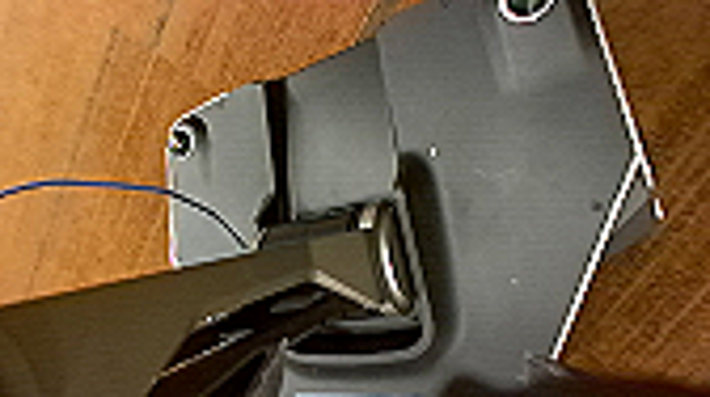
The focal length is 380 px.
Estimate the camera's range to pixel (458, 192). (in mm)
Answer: 419 millimetres.
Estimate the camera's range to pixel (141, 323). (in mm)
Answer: 163 millimetres.
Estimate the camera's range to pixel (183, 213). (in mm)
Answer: 646 millimetres.
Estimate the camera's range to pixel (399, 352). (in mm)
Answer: 404 millimetres.
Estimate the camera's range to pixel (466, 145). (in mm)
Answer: 425 millimetres.
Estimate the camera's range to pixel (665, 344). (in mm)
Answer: 576 millimetres.
